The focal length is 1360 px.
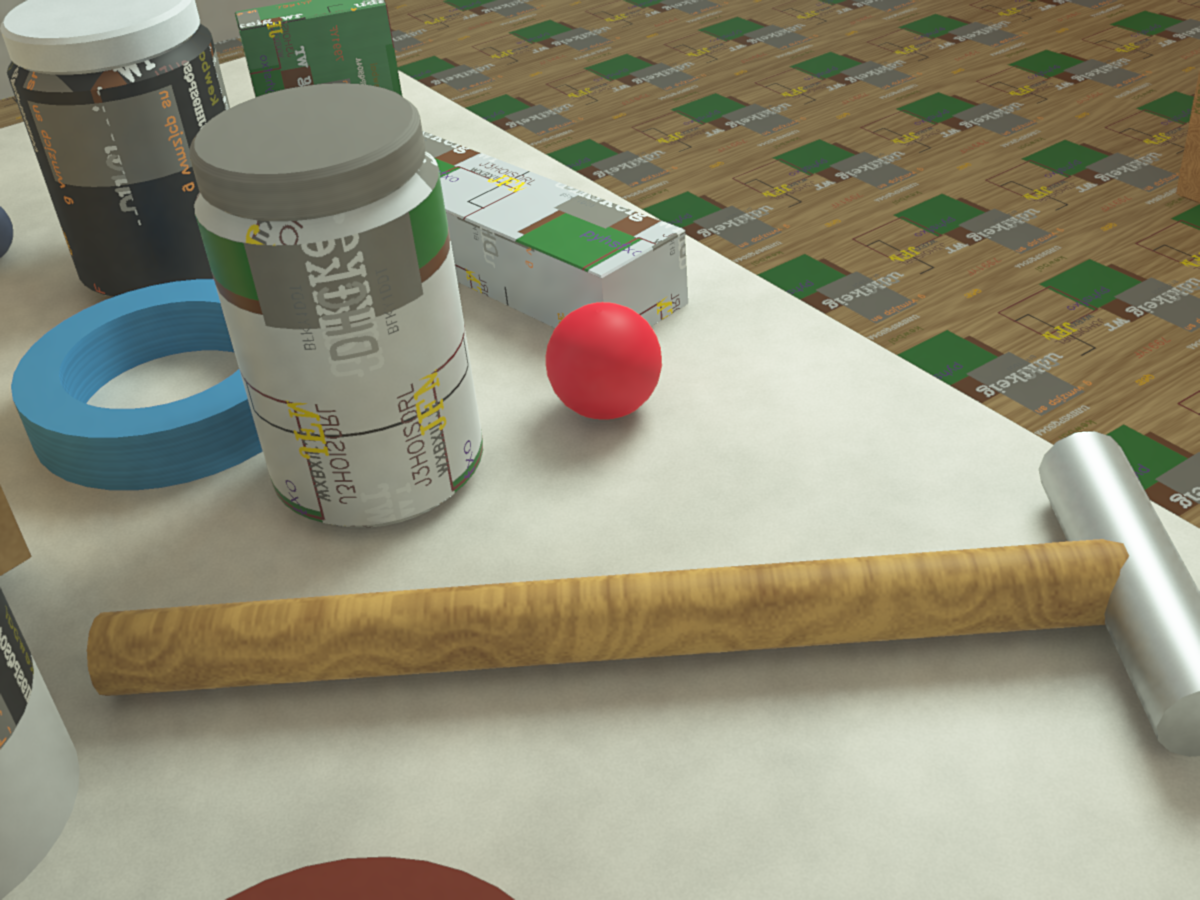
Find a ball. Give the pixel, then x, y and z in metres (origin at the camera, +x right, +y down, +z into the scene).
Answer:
[603, 361], at (0.001, -0.031, 0.476)

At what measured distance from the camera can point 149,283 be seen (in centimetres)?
59.1

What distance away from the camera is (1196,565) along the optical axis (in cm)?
41.8

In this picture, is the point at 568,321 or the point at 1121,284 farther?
the point at 1121,284

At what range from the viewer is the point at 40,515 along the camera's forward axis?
1.591 feet

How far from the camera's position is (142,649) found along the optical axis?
393 mm

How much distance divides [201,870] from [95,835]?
0.115 feet

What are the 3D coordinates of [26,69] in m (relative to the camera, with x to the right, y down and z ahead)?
(-0.232, -0.154, 0.549)

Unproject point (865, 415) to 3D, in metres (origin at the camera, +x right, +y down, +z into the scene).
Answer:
(0.097, -0.013, 0.494)

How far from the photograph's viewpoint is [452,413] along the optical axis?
0.452 meters

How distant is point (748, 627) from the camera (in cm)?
38.8

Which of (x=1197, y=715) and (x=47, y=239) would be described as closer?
(x=1197, y=715)

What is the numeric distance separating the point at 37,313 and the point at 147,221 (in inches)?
2.96

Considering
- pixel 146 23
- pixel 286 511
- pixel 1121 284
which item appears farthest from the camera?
pixel 1121 284

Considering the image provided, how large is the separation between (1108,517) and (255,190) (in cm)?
26.6

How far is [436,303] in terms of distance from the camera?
16.87 inches

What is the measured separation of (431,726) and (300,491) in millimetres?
106

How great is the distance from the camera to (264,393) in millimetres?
434
